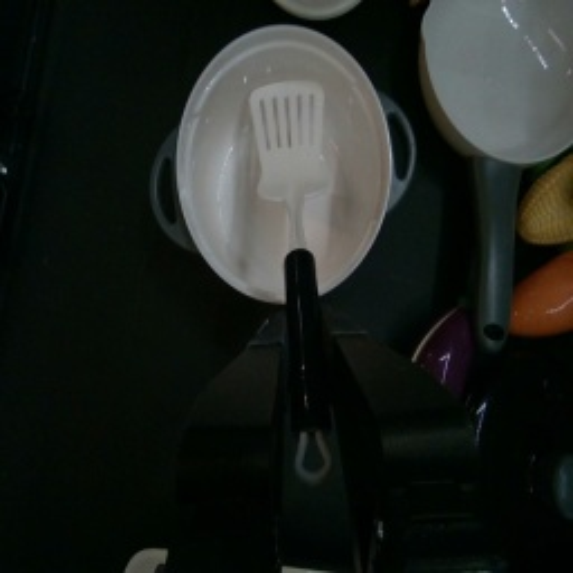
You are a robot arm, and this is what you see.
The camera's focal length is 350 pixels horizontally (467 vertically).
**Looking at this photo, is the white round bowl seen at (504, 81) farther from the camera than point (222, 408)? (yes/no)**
Yes.

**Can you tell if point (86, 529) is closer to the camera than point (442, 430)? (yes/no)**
No.

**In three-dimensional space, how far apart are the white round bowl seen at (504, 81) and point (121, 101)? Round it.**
26 cm.

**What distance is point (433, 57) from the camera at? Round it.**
23 cm.

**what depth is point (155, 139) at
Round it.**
24 cm.

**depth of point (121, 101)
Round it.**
24 cm.

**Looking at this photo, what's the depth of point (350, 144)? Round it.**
21 cm.

